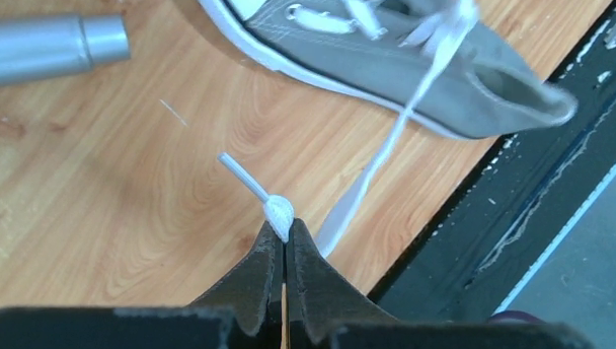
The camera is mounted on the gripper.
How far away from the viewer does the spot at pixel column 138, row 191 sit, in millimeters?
Roughly 272 millimeters.
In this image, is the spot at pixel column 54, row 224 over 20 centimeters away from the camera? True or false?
True.
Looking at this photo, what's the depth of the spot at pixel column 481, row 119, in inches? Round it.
Roughly 11 inches.
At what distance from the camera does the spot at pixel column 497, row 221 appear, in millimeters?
Roughly 391 millimeters.
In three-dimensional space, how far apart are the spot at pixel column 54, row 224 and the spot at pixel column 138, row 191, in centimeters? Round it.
Roughly 5 centimeters.
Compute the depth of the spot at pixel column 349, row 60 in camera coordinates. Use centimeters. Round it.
Roughly 26 centimeters.
